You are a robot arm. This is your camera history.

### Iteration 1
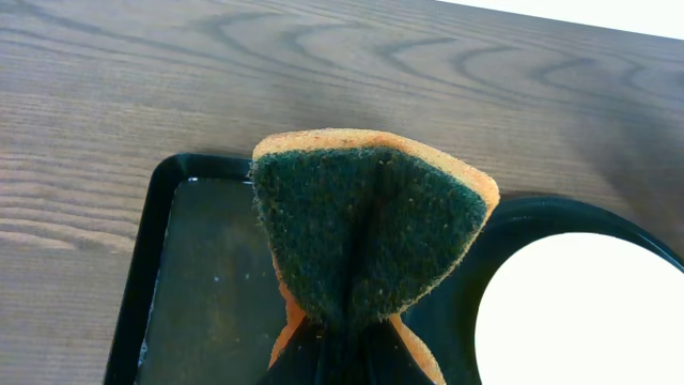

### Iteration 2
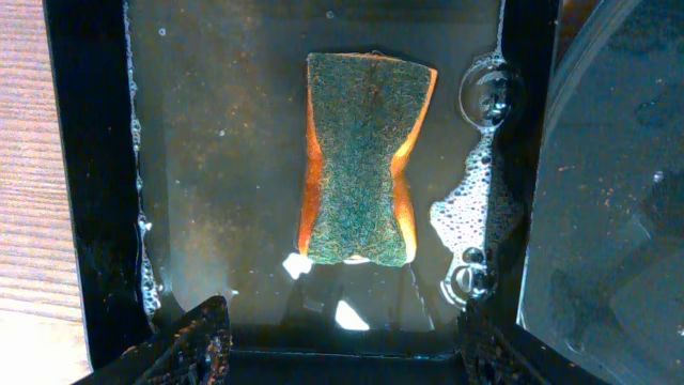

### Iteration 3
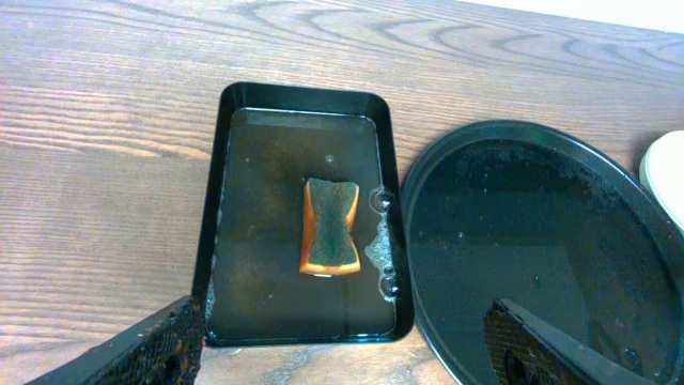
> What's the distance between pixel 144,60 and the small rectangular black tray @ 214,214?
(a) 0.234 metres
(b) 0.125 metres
a
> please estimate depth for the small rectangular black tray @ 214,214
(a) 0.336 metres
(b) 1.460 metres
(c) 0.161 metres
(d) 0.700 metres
a
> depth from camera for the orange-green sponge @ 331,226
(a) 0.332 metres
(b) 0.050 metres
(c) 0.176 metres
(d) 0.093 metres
a
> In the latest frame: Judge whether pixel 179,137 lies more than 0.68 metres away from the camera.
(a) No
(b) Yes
a
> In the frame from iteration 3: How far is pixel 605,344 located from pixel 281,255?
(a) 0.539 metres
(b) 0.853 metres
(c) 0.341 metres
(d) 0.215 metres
c
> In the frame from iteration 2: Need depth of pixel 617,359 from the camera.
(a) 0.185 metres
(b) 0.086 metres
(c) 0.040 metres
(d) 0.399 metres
a
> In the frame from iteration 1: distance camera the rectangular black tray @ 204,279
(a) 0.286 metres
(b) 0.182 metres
a
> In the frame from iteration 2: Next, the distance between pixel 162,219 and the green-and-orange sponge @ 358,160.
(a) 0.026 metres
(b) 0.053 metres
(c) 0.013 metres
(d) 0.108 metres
d
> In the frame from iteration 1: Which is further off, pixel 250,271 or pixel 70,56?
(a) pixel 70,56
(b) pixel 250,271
a
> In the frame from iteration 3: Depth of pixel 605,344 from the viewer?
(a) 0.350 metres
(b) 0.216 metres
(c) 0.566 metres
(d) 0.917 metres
a
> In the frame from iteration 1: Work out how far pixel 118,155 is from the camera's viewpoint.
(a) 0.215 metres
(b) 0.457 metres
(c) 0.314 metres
c
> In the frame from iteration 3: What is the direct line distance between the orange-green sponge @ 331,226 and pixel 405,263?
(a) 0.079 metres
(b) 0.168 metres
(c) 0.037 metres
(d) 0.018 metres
a
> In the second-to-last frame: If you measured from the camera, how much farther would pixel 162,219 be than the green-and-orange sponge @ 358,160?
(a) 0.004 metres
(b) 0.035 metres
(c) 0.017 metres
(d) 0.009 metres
b
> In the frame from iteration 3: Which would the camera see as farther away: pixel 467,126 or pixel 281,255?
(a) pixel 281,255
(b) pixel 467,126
b
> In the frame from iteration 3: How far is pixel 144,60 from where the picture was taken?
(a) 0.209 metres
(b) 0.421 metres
b
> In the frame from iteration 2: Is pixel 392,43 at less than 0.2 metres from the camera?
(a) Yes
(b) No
a
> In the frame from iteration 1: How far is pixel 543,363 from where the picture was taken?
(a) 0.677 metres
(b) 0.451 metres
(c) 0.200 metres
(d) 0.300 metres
d
